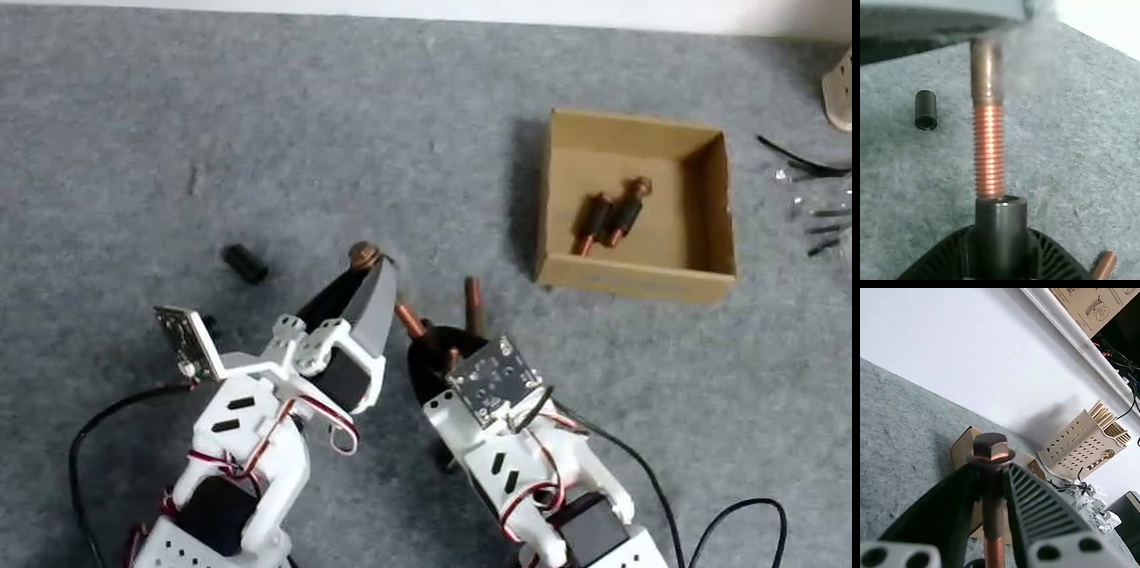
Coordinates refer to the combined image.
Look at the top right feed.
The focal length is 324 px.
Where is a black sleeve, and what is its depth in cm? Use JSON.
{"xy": [1000, 238], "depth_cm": 11.3}
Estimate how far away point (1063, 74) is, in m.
0.369
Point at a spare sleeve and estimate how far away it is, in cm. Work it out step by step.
Location: (926, 109)
Edge pixels: (915, 109), (937, 109)
Size in pixels = 937 - 915 = 22 px
Physical size: about 1.7 cm
Distance from the camera = focal length * physical size / size in pixels = 324 * 1.7 / 22 = 25.0 cm
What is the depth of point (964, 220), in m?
0.218
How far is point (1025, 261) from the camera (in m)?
0.119
